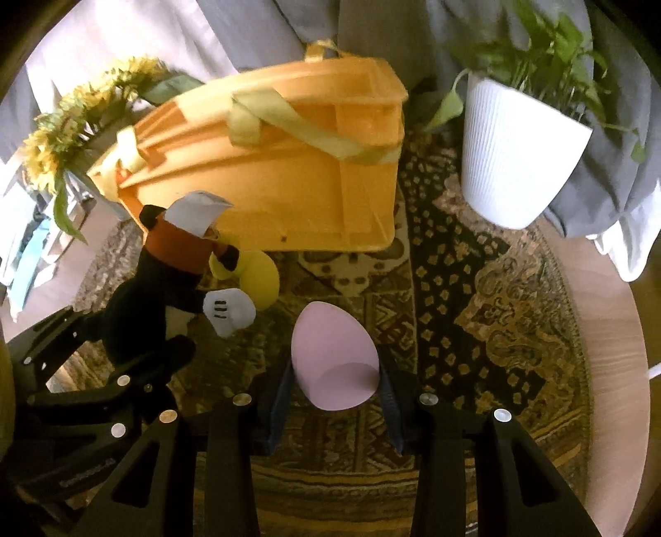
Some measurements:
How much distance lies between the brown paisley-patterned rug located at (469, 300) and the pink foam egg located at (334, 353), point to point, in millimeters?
~154 millimeters.
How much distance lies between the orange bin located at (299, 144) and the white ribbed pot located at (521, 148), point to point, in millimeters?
~186 millimeters.
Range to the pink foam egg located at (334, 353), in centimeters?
~9.9 centimeters.
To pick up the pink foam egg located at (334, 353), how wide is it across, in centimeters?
~3.5 centimeters.
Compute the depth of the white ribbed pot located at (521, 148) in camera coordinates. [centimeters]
~15.1 centimeters.
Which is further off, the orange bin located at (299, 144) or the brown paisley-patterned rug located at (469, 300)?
The brown paisley-patterned rug.
